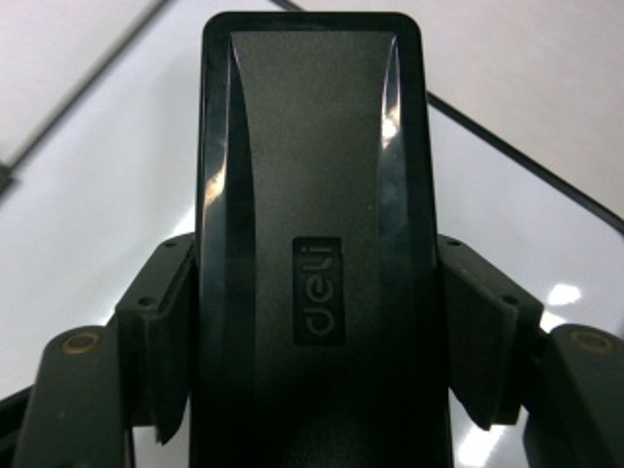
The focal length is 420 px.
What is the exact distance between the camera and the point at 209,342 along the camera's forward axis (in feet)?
0.244

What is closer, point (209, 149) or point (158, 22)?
point (209, 149)

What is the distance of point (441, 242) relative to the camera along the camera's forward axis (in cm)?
8.8

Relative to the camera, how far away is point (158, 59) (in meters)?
0.120

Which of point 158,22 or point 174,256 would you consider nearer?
point 174,256

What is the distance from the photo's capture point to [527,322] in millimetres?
63

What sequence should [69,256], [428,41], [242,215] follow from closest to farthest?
[242,215] → [69,256] → [428,41]

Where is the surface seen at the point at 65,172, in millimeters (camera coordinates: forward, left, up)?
(112, 69, 17)

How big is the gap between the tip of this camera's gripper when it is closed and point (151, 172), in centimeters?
5.0

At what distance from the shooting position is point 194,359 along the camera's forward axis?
75 mm

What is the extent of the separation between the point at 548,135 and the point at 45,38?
0.155 meters

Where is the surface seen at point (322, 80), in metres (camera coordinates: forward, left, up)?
(0.083, -0.002, 0.030)

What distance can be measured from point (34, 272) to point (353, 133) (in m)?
0.091

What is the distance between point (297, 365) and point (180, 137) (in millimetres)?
74

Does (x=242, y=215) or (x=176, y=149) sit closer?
(x=242, y=215)

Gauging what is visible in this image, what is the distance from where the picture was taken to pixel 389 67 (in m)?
0.085

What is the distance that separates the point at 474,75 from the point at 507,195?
40 mm

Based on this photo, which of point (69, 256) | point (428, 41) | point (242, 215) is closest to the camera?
point (242, 215)

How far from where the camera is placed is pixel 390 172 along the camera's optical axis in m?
0.082

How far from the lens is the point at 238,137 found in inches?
3.16

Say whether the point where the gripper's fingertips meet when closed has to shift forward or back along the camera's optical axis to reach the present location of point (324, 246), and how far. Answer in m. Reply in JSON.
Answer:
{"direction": "back", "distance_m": 0.035}

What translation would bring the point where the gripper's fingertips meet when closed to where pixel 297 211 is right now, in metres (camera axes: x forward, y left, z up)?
(-0.035, 0.002, 0.012)

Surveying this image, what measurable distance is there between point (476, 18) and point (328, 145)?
0.291ft

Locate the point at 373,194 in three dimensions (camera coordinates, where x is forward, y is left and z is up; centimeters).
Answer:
(8.1, -1.1, 0.7)

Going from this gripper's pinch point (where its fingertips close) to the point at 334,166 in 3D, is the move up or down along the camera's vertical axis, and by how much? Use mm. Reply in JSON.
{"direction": "up", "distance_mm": 20}

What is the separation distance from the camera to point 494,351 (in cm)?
6.6

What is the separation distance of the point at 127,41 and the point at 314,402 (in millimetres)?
112
